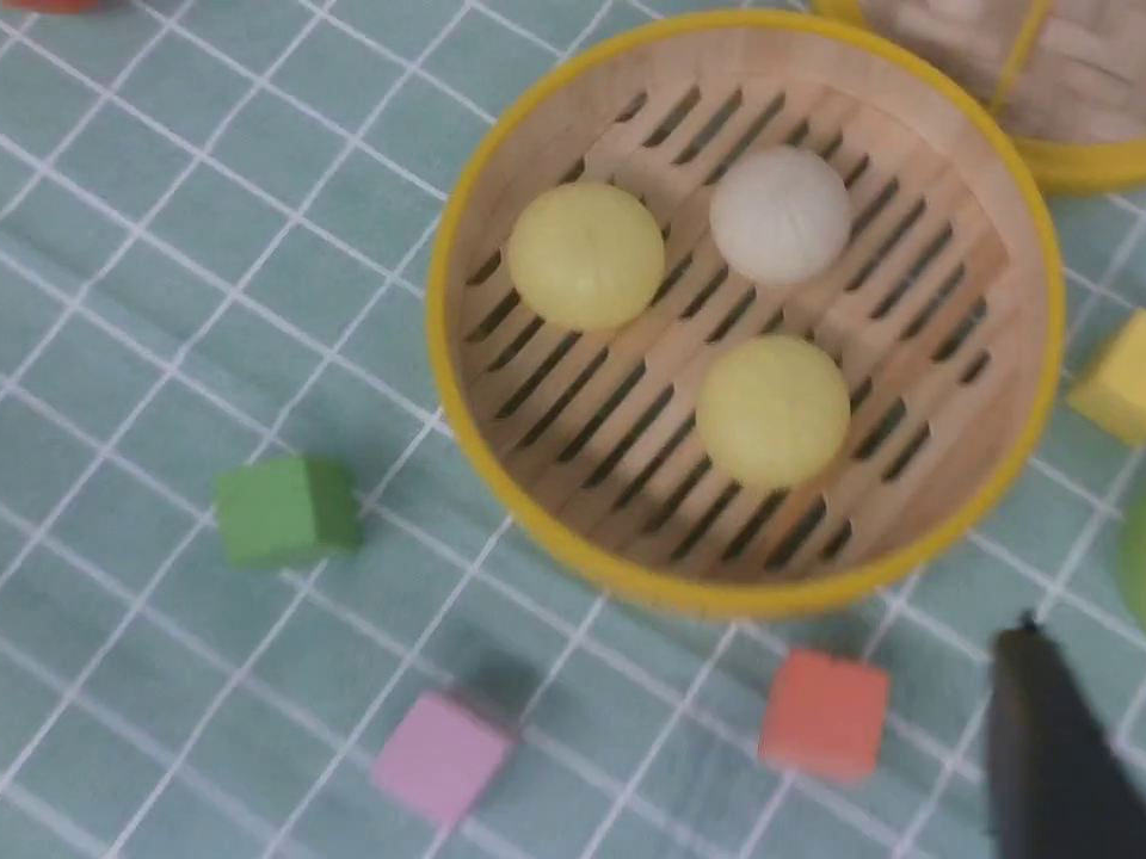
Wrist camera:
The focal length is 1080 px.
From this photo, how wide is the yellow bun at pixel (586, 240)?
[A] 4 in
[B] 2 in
B
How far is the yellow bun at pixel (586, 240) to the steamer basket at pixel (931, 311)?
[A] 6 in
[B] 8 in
A
